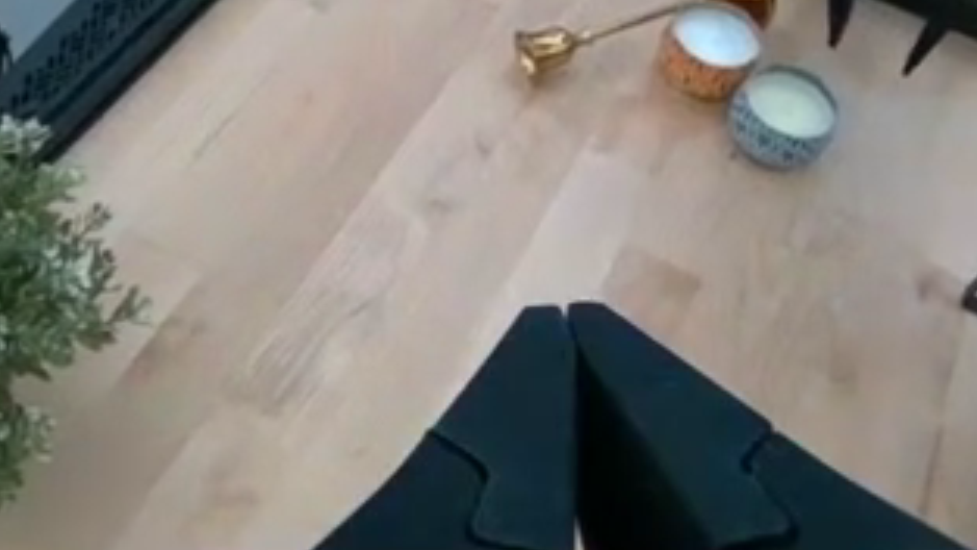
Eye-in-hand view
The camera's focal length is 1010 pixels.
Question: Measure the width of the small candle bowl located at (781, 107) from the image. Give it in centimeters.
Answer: 5.9 centimeters.

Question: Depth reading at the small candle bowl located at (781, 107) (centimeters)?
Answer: 60.9 centimeters.

